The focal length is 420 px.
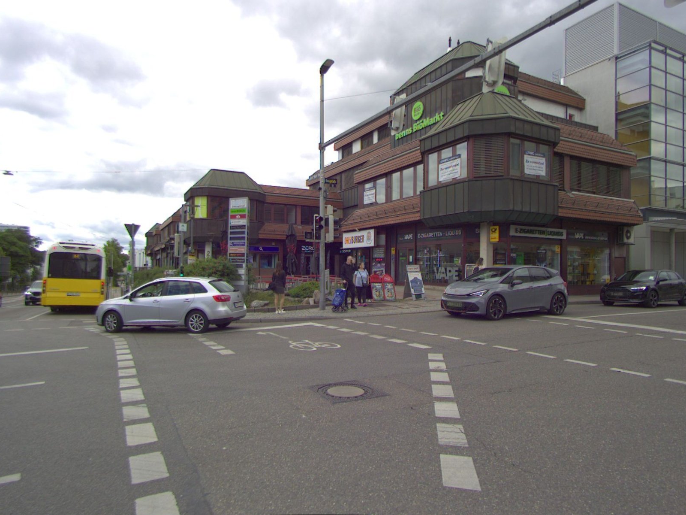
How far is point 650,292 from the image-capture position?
54.6 ft

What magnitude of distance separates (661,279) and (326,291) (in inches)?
523

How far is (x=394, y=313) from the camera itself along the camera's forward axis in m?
12.9

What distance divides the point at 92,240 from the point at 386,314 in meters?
14.8

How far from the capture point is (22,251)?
74.2 m

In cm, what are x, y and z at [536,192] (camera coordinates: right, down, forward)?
(855, -279, 1919)

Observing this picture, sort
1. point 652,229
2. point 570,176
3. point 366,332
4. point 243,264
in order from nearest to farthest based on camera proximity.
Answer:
point 366,332 < point 243,264 < point 570,176 < point 652,229

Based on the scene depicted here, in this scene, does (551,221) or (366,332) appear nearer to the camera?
(366,332)

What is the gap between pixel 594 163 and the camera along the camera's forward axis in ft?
76.5

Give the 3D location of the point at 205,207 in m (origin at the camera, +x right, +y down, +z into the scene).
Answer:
(-11.21, -3.89, 33.92)

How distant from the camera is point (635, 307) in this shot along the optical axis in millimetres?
14127

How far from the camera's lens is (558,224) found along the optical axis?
21.7m

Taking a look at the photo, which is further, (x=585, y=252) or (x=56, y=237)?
(x=585, y=252)

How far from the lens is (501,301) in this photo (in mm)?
12551

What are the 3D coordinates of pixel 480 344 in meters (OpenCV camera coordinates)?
(2.58, 1.57, 8.06)

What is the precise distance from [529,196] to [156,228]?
6673 centimetres

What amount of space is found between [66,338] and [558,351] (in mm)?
10237

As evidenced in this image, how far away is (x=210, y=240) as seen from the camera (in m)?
36.0

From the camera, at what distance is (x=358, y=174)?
92.7 ft

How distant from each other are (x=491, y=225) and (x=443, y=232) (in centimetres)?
282

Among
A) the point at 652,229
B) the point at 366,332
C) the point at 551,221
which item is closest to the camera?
the point at 366,332

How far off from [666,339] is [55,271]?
21755 mm
